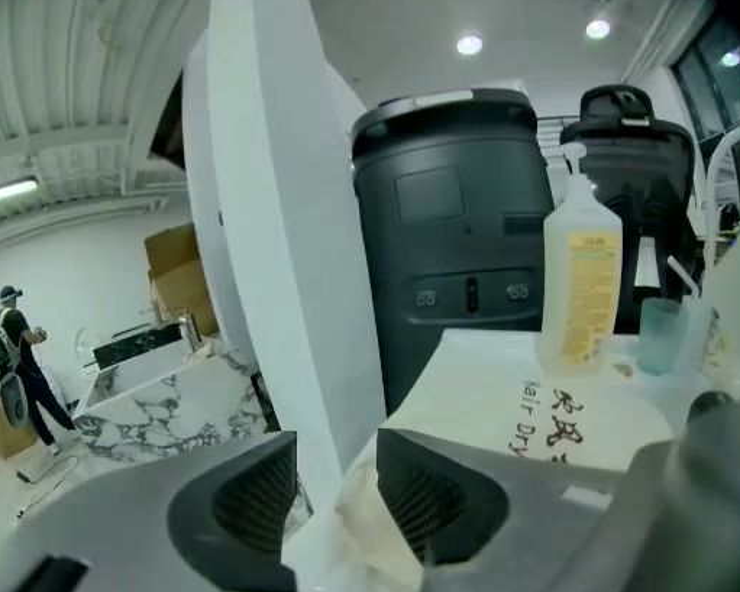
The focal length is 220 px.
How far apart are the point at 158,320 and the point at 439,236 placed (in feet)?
5.913

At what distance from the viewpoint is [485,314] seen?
523 mm

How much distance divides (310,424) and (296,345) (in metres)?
0.204

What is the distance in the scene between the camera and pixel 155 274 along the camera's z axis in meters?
0.926

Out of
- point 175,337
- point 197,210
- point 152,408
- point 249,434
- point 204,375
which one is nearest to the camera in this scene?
point 152,408

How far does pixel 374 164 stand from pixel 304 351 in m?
0.498

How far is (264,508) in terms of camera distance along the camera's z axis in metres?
0.057

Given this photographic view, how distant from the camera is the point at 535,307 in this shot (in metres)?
0.491

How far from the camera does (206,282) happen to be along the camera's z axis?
45.02 inches

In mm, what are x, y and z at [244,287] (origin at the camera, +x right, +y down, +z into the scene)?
(-273, -24, 432)

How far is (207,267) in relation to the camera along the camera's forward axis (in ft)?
3.449

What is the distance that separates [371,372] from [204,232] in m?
1.181

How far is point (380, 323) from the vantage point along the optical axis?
0.619 m

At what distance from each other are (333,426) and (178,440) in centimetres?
39.5

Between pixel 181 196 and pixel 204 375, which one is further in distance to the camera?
pixel 181 196

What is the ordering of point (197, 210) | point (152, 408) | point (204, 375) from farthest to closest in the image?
point (197, 210) > point (204, 375) > point (152, 408)

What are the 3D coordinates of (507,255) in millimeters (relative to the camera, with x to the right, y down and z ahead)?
(327, -101, 487)

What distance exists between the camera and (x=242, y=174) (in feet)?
1.157

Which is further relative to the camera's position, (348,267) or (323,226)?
(348,267)

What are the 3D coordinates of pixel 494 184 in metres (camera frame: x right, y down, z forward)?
(0.294, -0.264, 0.467)

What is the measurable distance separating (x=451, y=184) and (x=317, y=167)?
306 mm

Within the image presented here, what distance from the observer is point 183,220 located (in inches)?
106.62

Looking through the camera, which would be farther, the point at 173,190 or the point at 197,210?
the point at 173,190
